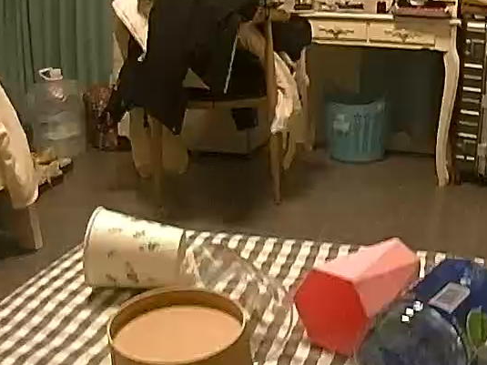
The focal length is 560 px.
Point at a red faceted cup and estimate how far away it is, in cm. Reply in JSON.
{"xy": [356, 293], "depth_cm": 36.7}
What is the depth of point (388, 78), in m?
2.541
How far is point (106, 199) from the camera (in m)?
2.076
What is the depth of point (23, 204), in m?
1.505
